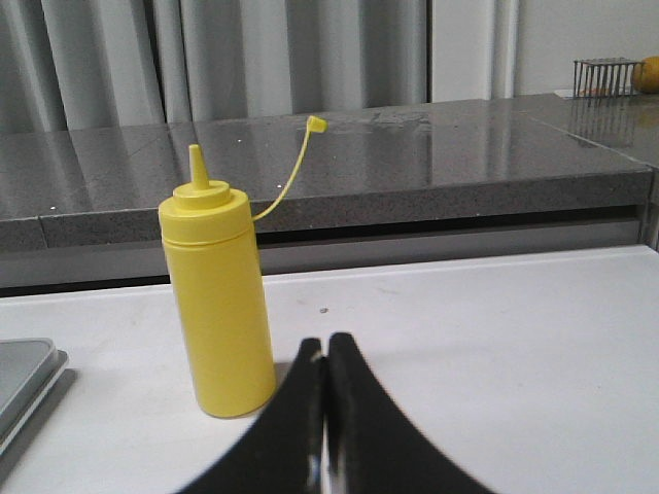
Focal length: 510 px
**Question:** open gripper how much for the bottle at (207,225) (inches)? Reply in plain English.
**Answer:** Best guess: 2.4 inches.

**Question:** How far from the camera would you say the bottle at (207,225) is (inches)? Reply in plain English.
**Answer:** Looks like 12.7 inches.

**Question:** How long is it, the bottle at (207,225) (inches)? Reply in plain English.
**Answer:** 7.9 inches.

